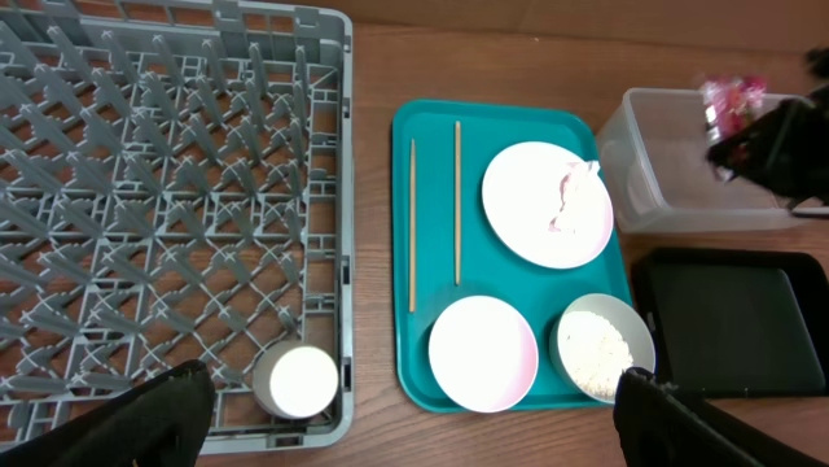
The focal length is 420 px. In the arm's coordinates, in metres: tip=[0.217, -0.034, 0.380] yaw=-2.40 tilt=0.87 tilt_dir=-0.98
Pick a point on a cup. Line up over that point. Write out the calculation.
Cup: at (294, 370)
Spot straight below the gripper: (350, 404)
Offset right in the image ~ -0.048 m
Offset up in the image ~ 0.025 m
Image right, in the arm's axes = (cos(yaw), sin(yaw)) = (cos(-2.40), sin(-2.40)) = (-0.737, -0.675)
Image up, in the arm's axes = (-sin(yaw), cos(yaw)) = (0.675, -0.737)
Move = offset right * image right + offset up * image up = -0.048 * (-0.737, -0.675) + 0.025 * (0.675, -0.737) = (0.052, 0.014) m
Goal = tip + move = (0.217, -0.034) + (0.052, 0.014) = (0.269, -0.020) m
Distance to move = sqrt(0.052**2 + 0.014**2) = 0.054 m
Lined up already (within 0.02 m)? 0.054 >= 0.02, so no
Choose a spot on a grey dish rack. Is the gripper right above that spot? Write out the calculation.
Grey dish rack: at (117, 258)
Spot straight below the gripper: (350, 404)
Offset right in the image ~ -0.237 m
Offset up in the image ~ 0.129 m
Image right, in the arm's axes = (cos(yaw), sin(yaw)) = (cos(-2.40), sin(-2.40)) = (-0.737, -0.675)
Image up, in the arm's axes = (-sin(yaw), cos(yaw)) = (0.675, -0.737)
Move = offset right * image right + offset up * image up = -0.237 * (-0.737, -0.675) + 0.129 * (0.675, -0.737) = (0.262, 0.065) m
Goal = tip + move = (0.217, -0.034) + (0.262, 0.065) = (0.479, 0.031) m
Distance to move = sqrt(0.262**2 + 0.065**2) = 0.270 m
Lined up (within 0.02 m)? 0.270 >= 0.02, so no
